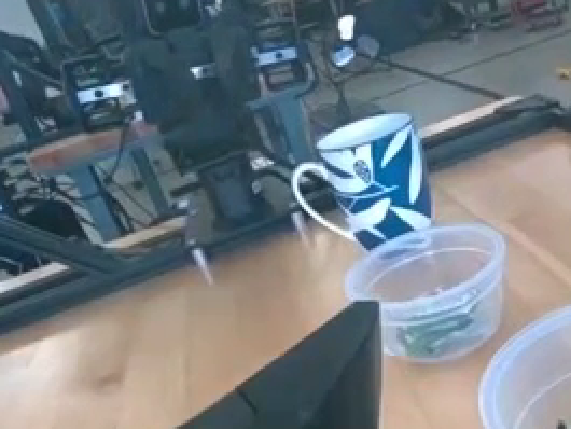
how far behind the spot at pixel x=373, y=412, depth-wise, is the spot at pixel x=89, y=26? Answer in a sentence. That's about 56 centimeters.
So how far away from us is the spot at pixel x=539, y=134 in this picture? Tell me briefly. Roughly 75 centimeters from the viewpoint.
The spot at pixel x=453, y=382 is how far from the camera? Answer in a sentence. The camera is 40 centimeters from the spot at pixel x=453, y=382.
Camera distance of the spot at pixel x=423, y=339? Tell me briefly. 41 centimeters or so.
Under 20 centimeters from the camera, the spot at pixel x=115, y=408? True or false? False.
Depth estimate for the spot at pixel x=507, y=238, please. Tell me briefly. Around 55 centimeters.
In the actual world, the spot at pixel x=373, y=412 is how far from the spot at pixel x=89, y=26? Tell me briefly. About 61 centimeters, straight-line.
